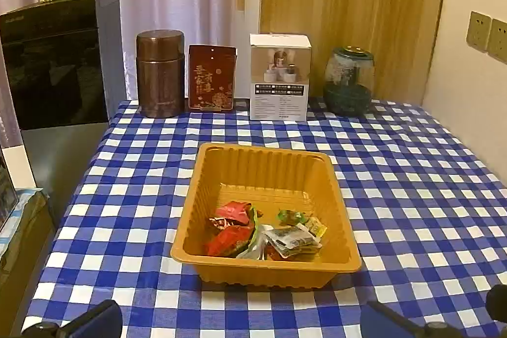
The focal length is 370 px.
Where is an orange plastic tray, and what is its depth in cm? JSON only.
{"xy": [274, 179], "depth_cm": 61.0}
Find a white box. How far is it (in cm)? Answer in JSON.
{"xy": [280, 58], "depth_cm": 73.6}
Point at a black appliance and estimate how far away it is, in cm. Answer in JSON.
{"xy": [62, 49], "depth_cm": 85.2}
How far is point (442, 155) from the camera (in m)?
0.74
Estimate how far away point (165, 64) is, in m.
0.75
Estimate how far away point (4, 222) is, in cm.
90.6
